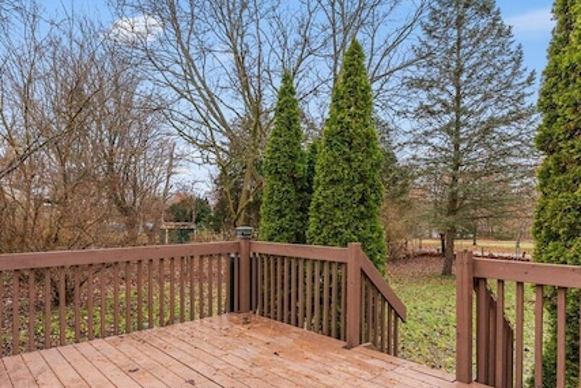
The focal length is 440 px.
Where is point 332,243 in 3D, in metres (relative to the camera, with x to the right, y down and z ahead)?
(0.49, 0.58, 5.08)

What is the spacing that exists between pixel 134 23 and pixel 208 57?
175 centimetres

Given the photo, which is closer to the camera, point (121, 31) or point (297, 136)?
point (297, 136)

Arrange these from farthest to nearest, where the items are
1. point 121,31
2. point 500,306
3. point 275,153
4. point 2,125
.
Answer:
point 121,31
point 2,125
point 275,153
point 500,306

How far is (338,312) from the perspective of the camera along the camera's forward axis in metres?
4.78

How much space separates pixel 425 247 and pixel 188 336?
60.2 feet

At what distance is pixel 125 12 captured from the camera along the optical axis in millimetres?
9950

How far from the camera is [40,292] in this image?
8.38m

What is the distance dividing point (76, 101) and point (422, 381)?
309 inches

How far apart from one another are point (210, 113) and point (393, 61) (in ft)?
16.0

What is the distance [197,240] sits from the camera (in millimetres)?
14375

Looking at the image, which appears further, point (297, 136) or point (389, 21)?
point (389, 21)

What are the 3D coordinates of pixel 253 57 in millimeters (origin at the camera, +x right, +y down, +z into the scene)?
(-864, -3126, 10387)

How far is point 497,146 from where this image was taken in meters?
13.0

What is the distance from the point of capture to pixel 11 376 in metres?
3.12

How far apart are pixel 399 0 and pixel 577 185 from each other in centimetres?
907

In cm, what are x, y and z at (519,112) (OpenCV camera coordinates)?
(661, -233, 1298)

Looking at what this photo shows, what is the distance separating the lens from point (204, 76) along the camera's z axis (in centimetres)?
1049

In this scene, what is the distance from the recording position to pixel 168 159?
11.2 m

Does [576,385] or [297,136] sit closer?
[576,385]

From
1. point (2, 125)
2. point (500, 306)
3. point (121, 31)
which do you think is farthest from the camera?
point (121, 31)

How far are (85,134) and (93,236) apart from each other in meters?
2.18

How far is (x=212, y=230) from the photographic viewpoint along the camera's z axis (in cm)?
1513
